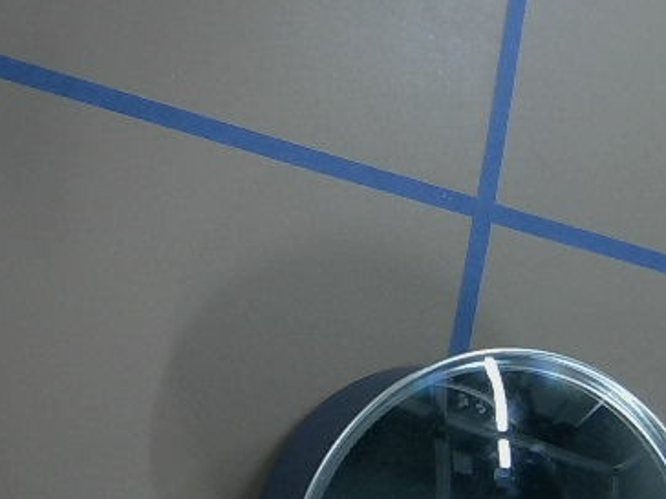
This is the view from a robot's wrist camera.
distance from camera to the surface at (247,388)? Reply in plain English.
It's 380 millimetres away.

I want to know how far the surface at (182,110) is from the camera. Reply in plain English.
Roughly 387 millimetres from the viewpoint.

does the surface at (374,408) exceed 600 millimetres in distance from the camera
no

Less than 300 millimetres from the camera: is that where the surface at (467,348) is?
no

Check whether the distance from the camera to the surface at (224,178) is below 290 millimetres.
no

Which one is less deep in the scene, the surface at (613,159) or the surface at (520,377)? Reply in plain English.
The surface at (520,377).

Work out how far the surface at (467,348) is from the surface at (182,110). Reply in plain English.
It comes to 177 millimetres.

